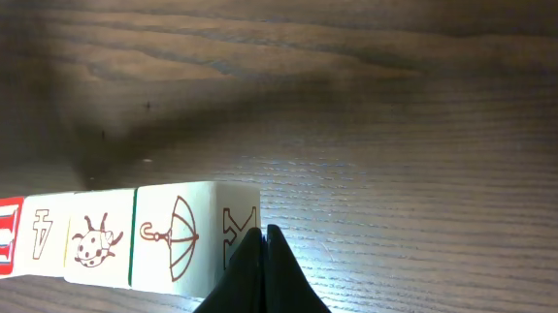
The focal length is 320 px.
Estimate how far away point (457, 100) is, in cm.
16.2
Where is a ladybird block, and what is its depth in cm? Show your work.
Pixel: (100, 217)
Endpoints: (96, 284), (102, 191)
Size in pixels = √((102 - 96)² + (284 - 191)²) = 93 px
Actual size ≈ 2.9 cm
Distance from the camera = focal length × actual size / size in pixels = 320 × 2.9 / 93 = 10.0 cm
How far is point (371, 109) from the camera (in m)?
0.172
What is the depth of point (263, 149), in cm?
18.5
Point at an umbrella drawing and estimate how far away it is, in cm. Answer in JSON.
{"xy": [180, 237], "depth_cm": 8.5}
